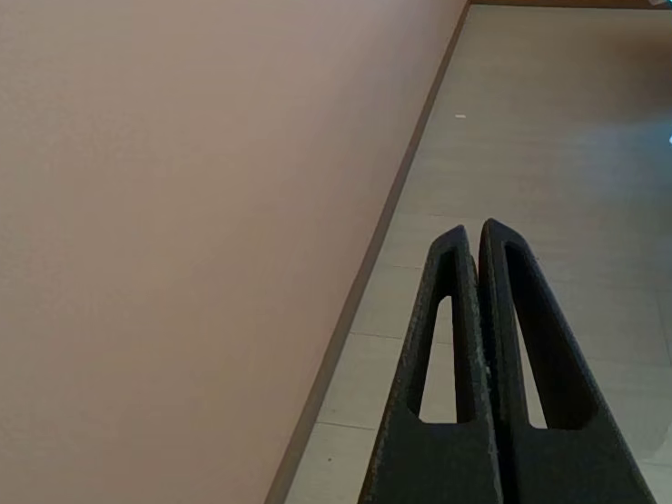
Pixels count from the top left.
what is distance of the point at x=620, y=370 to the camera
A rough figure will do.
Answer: Along the camera's viewing axis, the point at x=620, y=370 is 94cm out.
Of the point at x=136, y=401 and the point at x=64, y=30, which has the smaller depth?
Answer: The point at x=136, y=401 and the point at x=64, y=30 differ in depth, and the closer of them is the point at x=64, y=30.
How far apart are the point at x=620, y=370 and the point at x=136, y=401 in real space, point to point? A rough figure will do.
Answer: The Euclidean distance from the point at x=620, y=370 to the point at x=136, y=401 measures 77cm.
